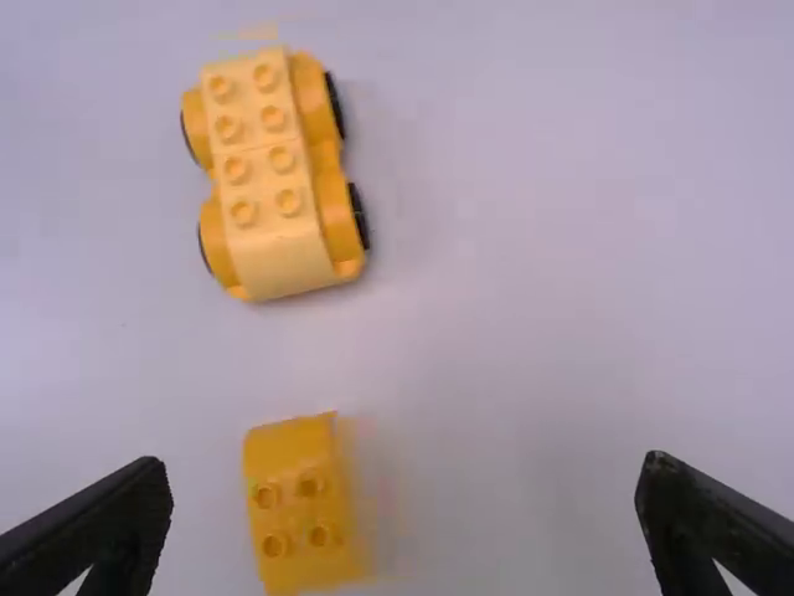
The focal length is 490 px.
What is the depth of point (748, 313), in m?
0.188
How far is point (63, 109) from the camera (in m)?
0.218
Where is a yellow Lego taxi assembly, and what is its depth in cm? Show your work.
Pixel: (282, 224)
Edge pixels: (243, 57), (296, 292)
Size in pixels = sqrt((296 - 243)^2 + (292 - 57)^2) = 241 px
Actual size: about 8.7 cm
Distance = focal length * actual size / size in pixels = 490 * 8.7 / 241 = 17.7 cm
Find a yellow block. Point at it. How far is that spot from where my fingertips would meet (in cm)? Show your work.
Where the fingertips would meet: pixel (402, 482), depth: about 9.5 cm
Yellow block: pixel (307, 546), depth: about 16.1 cm
Ahead = object depth - fingertip depth = 16.1 - 9.5 = 6.6 cm
Right of the fingertips: about -3.1 cm
Down from the fingertips: about 4.6 cm
Total distance = sqrt(ahead^2 + right^2 + down^2) = sqrt(6.6^2 + (-3.1)^2 + 4.6^2) = 8.6 cm
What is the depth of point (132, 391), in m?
0.196
